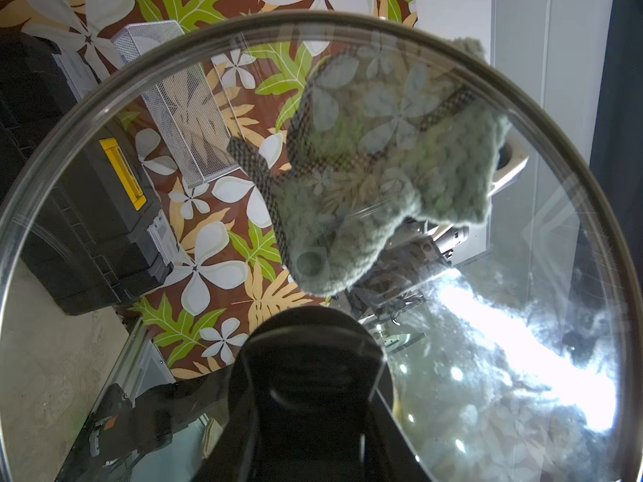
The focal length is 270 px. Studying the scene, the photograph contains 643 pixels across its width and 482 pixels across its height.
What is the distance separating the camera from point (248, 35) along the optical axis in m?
0.116

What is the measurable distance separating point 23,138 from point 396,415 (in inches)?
26.68

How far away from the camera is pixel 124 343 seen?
0.622 meters

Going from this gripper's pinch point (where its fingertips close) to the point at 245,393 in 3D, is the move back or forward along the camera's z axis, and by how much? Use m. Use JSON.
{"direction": "back", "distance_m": 0.019}

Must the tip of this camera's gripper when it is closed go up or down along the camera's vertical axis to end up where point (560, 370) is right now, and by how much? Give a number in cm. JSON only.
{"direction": "down", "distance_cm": 4.3}

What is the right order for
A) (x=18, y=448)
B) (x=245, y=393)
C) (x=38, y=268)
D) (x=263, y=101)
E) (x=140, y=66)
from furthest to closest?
1. (x=263, y=101)
2. (x=38, y=268)
3. (x=18, y=448)
4. (x=140, y=66)
5. (x=245, y=393)

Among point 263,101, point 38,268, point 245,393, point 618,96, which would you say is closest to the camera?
point 245,393

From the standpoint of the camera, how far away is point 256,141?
0.663 meters

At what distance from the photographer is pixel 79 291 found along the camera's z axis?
18.52 inches

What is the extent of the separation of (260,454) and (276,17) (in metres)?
0.148

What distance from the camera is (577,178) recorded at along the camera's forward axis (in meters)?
0.120

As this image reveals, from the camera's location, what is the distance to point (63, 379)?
437mm

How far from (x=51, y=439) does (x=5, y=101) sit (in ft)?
1.490

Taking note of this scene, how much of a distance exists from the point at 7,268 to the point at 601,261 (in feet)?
0.875

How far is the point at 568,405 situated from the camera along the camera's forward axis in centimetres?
18.3

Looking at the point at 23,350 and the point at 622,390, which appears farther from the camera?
the point at 23,350

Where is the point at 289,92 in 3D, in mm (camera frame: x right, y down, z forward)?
(-79, -341, 654)

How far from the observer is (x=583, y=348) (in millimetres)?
184

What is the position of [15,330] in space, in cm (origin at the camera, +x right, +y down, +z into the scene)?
(-45.1, 12.3, 38.5)

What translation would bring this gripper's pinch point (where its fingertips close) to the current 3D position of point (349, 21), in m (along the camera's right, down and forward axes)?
(0.015, -0.137, 0.018)

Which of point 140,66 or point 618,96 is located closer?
point 140,66

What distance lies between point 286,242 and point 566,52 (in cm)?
190.0

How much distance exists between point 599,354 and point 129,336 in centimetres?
81.4

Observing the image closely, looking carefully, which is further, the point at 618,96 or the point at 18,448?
the point at 618,96

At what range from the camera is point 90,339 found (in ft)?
1.710

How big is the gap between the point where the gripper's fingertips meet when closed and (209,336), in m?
0.790

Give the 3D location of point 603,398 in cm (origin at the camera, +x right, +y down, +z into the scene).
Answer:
(14.4, 7.6, 14.4)
